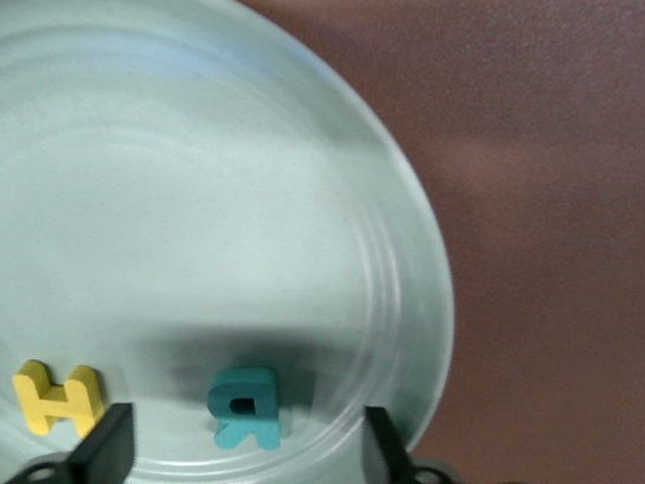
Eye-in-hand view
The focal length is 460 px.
Q: How far away from the fingertips is the mint plate near (134, 187)? Give it in centimetres. Leave out the unit.
A: 9.5
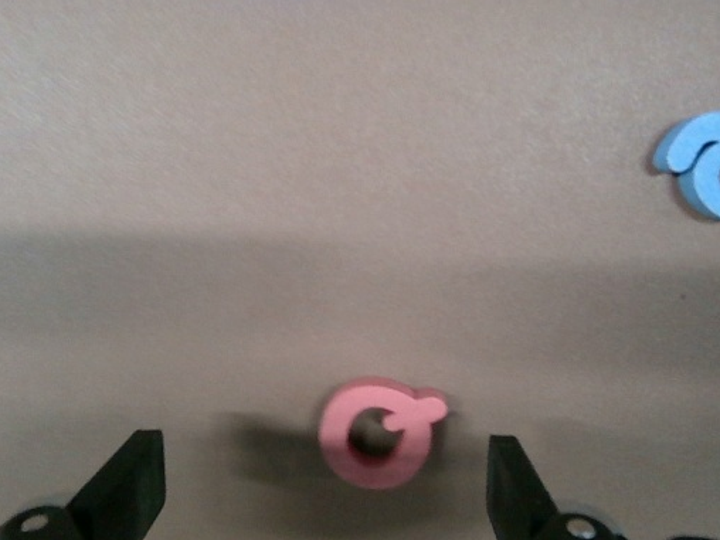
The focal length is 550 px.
Q: How far away from the fingertips is the red letter near (381, 434)? Give it in centimetres. Leave out the unit.
A: 1.8
